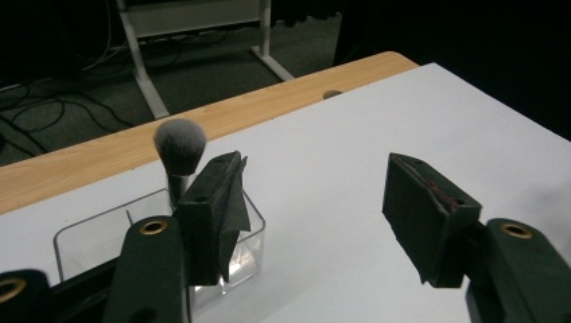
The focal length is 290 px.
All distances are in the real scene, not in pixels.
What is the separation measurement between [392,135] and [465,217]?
396 mm

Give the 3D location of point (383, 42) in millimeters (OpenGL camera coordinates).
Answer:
(436, 537, -1308)

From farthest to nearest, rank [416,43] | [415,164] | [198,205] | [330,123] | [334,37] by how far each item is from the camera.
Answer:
[334,37] → [416,43] → [330,123] → [415,164] → [198,205]

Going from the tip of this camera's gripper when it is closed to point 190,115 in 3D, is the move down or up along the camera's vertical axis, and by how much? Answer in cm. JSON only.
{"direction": "up", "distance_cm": 8.2}

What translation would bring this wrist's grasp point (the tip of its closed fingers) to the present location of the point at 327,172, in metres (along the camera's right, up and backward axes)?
(0.045, -0.007, -0.267)

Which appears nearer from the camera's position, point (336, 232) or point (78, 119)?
point (336, 232)

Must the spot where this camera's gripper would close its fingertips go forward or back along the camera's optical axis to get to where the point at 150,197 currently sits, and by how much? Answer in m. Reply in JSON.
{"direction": "forward", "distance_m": 0.100}

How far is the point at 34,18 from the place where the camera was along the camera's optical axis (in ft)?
3.666

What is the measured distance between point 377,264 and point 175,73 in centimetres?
168.8

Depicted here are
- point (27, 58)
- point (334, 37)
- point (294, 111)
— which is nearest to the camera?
point (294, 111)

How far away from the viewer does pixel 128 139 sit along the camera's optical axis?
41.6 centimetres

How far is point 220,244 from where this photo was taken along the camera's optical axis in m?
0.077

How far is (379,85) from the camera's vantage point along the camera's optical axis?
20.89 inches

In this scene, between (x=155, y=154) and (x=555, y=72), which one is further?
(x=555, y=72)

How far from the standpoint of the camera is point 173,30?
152.6 cm

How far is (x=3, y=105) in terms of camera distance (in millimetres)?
1383

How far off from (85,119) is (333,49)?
62.63 inches

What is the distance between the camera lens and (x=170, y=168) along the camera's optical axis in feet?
0.639

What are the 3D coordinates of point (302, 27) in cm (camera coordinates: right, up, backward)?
(12.8, 105.6, -229.1)

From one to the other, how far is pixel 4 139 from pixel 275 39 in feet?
5.314

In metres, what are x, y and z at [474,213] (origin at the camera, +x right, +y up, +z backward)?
(0.045, -0.012, -0.069)

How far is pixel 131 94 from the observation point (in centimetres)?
153.0

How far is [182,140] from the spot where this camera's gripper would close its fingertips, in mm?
109

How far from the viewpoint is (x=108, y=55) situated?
172.4 centimetres

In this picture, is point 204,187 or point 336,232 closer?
point 204,187

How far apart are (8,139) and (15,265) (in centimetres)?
137.4

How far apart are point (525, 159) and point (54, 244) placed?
0.566 meters
